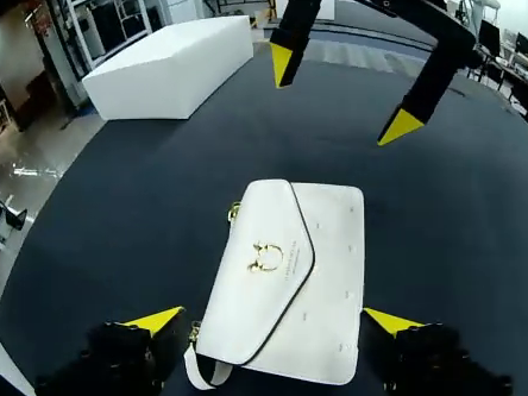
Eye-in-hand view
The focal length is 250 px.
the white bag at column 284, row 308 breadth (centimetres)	13.6
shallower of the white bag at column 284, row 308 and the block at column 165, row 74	white bag
